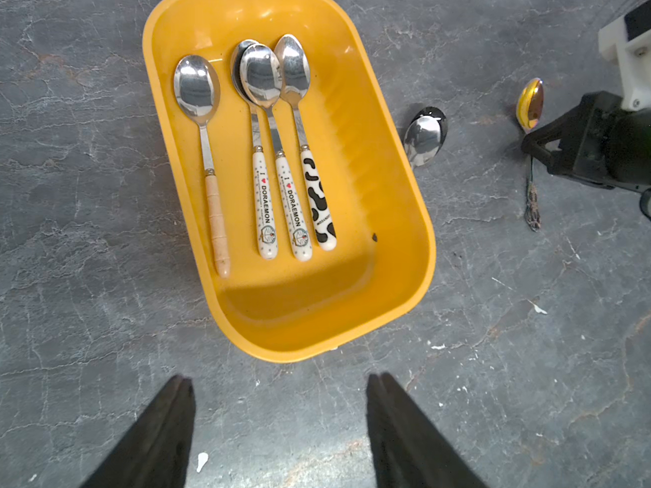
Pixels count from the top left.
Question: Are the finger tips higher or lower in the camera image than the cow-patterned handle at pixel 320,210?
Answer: Lower

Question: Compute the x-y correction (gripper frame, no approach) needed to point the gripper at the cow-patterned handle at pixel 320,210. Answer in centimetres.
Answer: right: 3.4 and down: 4.6

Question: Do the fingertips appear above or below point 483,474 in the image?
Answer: Above

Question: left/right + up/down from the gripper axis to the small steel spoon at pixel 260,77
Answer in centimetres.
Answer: left: 1.6 and up: 4.6

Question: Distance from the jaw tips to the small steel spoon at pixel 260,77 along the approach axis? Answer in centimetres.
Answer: 23.2

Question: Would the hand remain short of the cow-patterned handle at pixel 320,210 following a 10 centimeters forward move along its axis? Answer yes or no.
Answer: Yes

